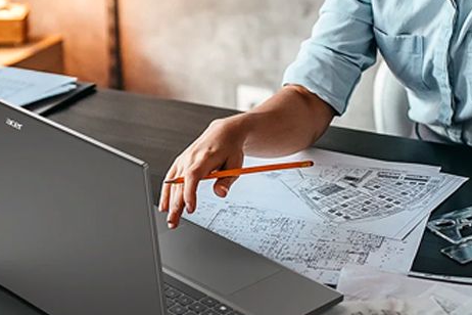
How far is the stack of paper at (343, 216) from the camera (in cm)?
151.7
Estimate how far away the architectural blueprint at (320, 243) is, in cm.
143.2
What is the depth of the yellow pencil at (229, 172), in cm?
150.6
